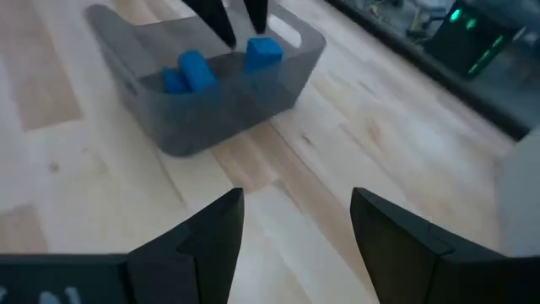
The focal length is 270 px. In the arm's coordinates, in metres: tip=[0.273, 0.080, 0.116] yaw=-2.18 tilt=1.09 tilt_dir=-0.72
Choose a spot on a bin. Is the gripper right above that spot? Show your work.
Bin: pixel (220, 114)
Where the gripper would land: (251, 291)
Offset right in the image ≈ -0.044 m
Offset up in the image ≈ 0.134 m
Image right, in the arm's axes = (cos(yaw), sin(yaw)) = (cos(-2.18), sin(-2.18)) = (-0.572, -0.820)
Image up, in the arm's axes = (-sin(yaw), cos(yaw)) = (0.820, -0.572)
Move = offset right × image right + offset up × image up = -0.044 × (-0.572, -0.820) + 0.134 × (0.820, -0.572) = (0.135, -0.041) m
Target = tip + move = (0.273, 0.080) + (0.135, -0.041) = (0.408, 0.039) m
Length of the move = √(0.135² + (-0.041)²) = 0.141 m
Lined up (within 0.02 m)? 0.141 ≥ 0.02, so no
